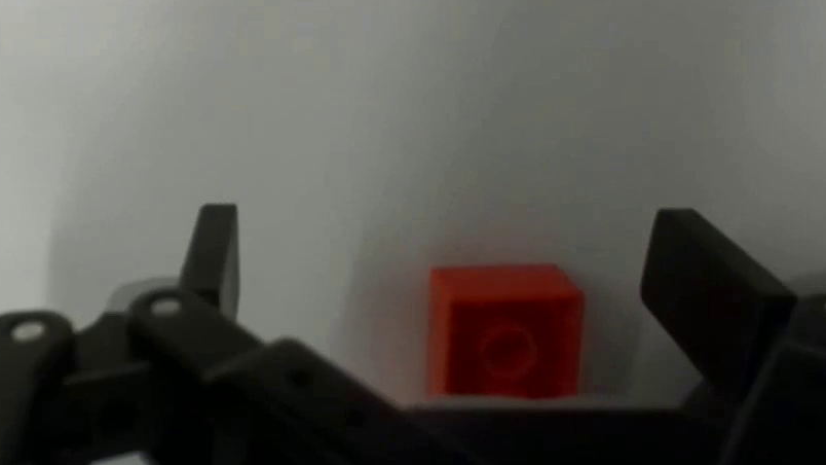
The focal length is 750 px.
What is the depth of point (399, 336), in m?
0.196
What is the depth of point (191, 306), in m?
0.116
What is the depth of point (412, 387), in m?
0.201
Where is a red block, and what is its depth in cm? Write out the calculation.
Location: (504, 307)
Edge pixels: (430, 328), (581, 332)
Apparent size = sqrt((581 - 430)^2 + (332 - 328)^2) = 151 px
True size: about 3.4 cm
Distance from the camera = focal length * true size / apparent size = 750 * 3.4 / 151 = 16.9 cm
